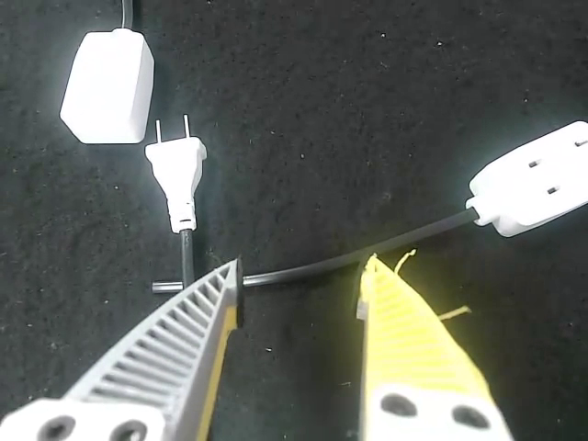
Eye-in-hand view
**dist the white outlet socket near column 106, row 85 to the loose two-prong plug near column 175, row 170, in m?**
0.052 meters

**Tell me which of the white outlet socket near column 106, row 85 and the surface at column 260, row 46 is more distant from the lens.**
the surface at column 260, row 46

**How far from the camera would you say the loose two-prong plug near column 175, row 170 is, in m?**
0.178 meters

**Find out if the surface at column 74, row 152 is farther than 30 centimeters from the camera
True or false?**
false

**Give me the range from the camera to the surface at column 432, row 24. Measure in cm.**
21.7 centimeters

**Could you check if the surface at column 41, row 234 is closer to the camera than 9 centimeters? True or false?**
false

